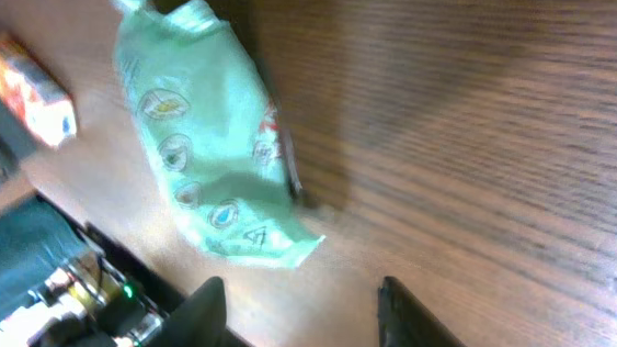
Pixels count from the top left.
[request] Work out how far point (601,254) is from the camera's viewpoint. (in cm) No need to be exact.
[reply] 9 centimeters
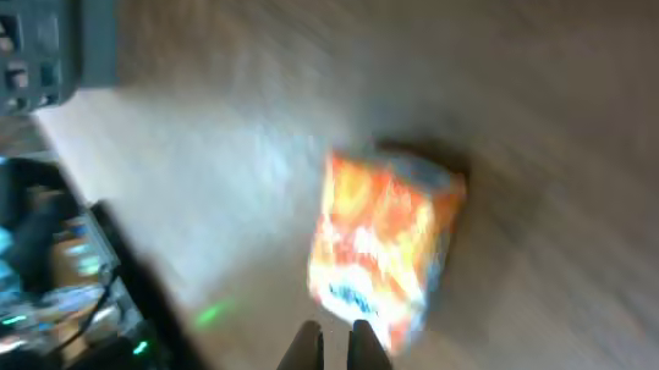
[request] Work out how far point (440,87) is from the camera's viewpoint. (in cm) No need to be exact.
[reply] 15 centimeters
